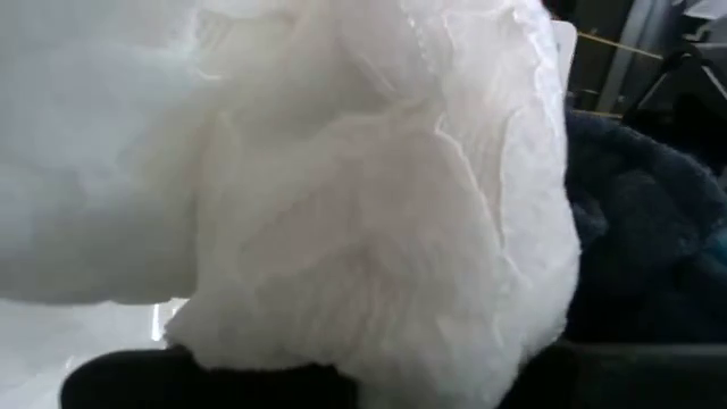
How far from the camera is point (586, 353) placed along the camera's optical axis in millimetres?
35

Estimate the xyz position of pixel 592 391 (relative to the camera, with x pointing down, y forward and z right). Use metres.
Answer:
(0.018, 0.036, 0.022)

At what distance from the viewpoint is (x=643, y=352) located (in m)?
0.035

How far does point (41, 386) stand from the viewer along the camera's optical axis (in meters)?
0.302

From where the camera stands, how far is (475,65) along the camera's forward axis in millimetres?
77

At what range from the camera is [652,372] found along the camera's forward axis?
3.5 centimetres

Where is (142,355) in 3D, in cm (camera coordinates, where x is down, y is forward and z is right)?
(1.5, 3.6, -2.2)

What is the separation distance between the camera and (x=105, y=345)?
355 millimetres

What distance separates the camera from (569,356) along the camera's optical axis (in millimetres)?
36

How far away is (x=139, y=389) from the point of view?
0.037 m

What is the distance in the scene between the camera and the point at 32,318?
27.8cm

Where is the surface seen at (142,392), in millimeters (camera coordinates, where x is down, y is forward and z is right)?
(19, 37, -23)
